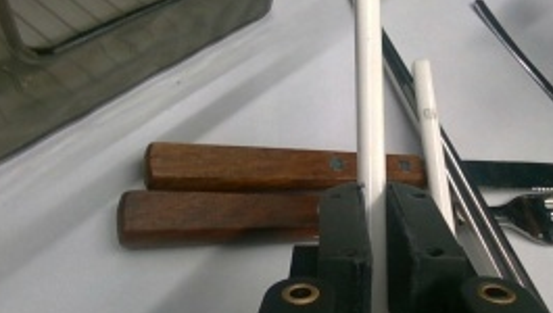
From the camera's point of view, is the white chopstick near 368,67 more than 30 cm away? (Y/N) N
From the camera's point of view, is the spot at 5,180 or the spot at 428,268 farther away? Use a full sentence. Of the spot at 428,268 and the spot at 5,180, the more distant from the viewpoint is the spot at 5,180.
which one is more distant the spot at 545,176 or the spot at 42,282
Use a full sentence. Out of the spot at 545,176 and the spot at 42,282, the one further from the camera is the spot at 545,176.
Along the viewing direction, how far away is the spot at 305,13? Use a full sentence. The spot at 305,13 has a depth from the camera of 22 cm.
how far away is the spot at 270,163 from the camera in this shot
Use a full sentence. In this image, the depth of the spot at 270,163 is roughly 15 cm.
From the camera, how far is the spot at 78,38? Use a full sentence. Along the camera's viewing axis, the spot at 78,38 is 14 cm out.
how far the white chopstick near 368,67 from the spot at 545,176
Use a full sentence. In the real scene, the white chopstick near 368,67 and the spot at 545,176 are separated by 13 cm, point to point.
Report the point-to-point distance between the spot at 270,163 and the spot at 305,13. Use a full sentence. In the real scene, the spot at 270,163 and the spot at 305,13 are separated by 10 cm, point to point.
